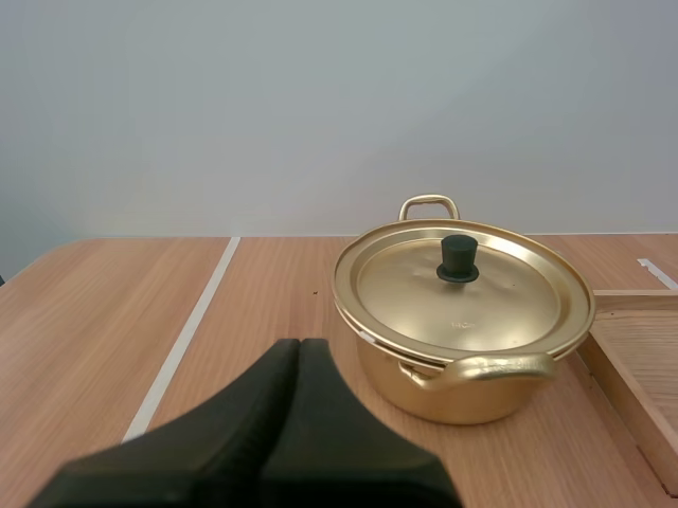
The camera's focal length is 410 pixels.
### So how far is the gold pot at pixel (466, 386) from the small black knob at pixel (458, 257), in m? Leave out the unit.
0.081

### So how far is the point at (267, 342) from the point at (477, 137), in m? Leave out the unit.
0.293

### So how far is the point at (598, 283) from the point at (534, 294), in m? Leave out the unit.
0.184

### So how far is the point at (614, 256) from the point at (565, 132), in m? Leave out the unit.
0.145

